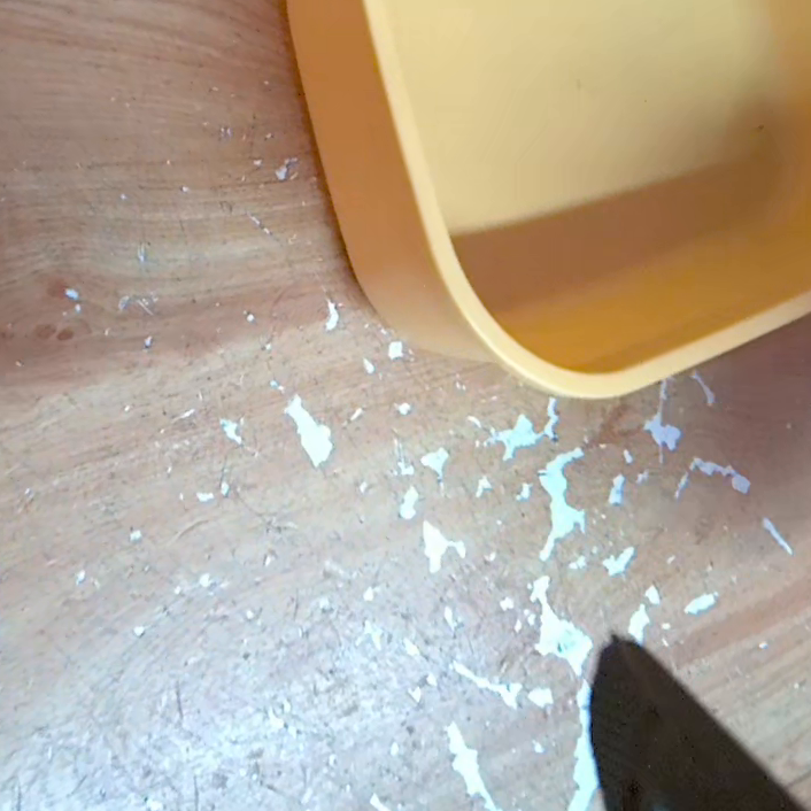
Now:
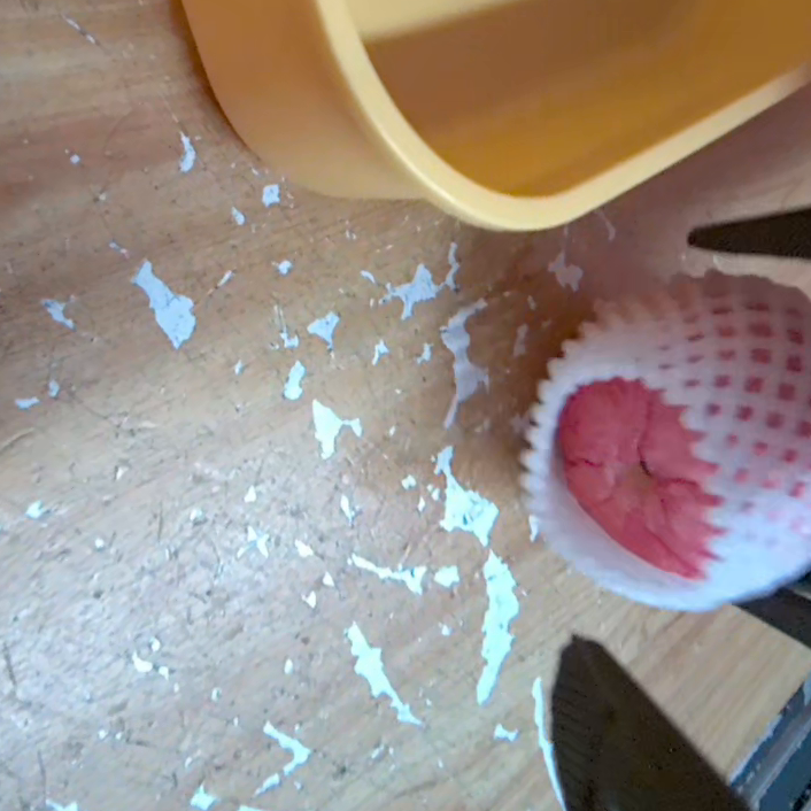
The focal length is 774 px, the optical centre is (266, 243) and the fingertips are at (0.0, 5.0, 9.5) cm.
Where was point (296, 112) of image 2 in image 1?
[410, 290]
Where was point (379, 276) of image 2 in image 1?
[484, 422]
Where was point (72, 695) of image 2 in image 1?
[222, 735]
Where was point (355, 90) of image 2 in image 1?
[446, 281]
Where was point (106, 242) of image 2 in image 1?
[268, 381]
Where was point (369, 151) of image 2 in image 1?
[461, 326]
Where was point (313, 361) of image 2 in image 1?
[425, 488]
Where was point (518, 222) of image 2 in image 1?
[584, 392]
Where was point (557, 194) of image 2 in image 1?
[622, 370]
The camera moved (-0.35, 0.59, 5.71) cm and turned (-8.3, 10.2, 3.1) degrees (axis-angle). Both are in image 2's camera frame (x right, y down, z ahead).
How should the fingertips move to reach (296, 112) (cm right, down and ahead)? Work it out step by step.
Match in image 1: (410, 290)
Lens distortion: small, but non-square pixels can throw off triangulation
Estimated depth ≈ 14.3 cm
Right of the camera = (x − centre x) × depth / focal length = (296 − 266) × 14.3 / 774 = 0.6 cm
Down from the camera = (y − centre y) × depth / focal length = (112 − 243) × 14.3 / 774 = -2.4 cm
From the fingertips = (right, down, depth) − fingertips = (0.6, -2.4, 14.3) − (0.0, 5.0, 9.5) = (0.6, -7.4, 4.8) cm
Between the fingers? no
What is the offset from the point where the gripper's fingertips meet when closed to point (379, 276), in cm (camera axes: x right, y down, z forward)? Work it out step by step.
Match in image 1: (484, 422)
Lens distortion: small
Corrected for the turn = (484, 422) rotated by (8.3, -10.2, -3.1) degrees = (344, 295)
Shift in x = 344 − 379 = -35 px
Pixels from centre = 344 − 266 = 78 px
Depth = (focal length × move right − pixels from centre × move ahead) / shift = (774 × (-0.35) − 78 × 5.71) / (-35) = (-270.9 − 445.38) / (-35) = -716.28 / (-35) = 20.5 cm
Right of the camera = (x − centre x) × depth / focal length = (379 − 266) × 20.5 / 774 = 3.0 cm
Down from the camera = (y − centre y) × depth / focal length = (276 − 243) × 20.5 / 774 = 0.9 cm
From the fingertips = (right, down, depth) − fingertips = (3.0, 0.9, 20.5) − (0.0, 5.0, 9.5) = (3.0, -4.1, 11.0) cm
Between the fingers? no
